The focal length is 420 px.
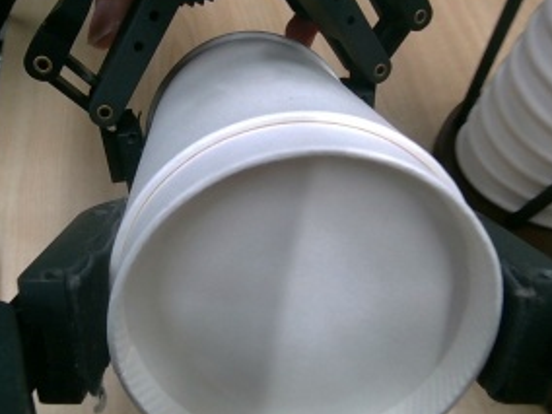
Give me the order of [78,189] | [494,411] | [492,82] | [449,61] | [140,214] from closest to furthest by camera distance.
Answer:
[140,214], [494,411], [492,82], [78,189], [449,61]

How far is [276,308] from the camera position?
69mm

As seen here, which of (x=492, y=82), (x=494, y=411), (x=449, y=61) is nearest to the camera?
(x=494, y=411)

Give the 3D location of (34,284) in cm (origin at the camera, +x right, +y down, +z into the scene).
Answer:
(-3.6, 1.2, 6.0)

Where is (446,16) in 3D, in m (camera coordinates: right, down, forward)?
(0.122, -0.138, 0.314)

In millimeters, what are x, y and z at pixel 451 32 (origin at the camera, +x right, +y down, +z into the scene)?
(122, -123, 305)

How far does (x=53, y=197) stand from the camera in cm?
23.2

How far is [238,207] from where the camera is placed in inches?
2.50

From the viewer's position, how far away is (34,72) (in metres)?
0.123

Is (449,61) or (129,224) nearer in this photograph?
(129,224)

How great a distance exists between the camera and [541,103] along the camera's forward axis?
17.9cm

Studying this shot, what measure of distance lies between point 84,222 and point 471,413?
7.31 inches

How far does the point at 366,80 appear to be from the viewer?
0.162 meters

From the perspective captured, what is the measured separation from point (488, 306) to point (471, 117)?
182 mm

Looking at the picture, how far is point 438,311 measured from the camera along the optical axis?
73 mm

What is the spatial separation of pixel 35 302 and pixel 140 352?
0.019 meters

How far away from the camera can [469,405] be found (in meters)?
0.192

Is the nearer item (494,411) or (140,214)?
(140,214)

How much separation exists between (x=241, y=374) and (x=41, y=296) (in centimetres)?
3.5

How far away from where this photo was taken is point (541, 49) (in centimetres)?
17.3

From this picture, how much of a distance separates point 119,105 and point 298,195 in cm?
9.3

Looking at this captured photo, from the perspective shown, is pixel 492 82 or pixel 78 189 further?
pixel 78 189

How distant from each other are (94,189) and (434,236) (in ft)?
0.696
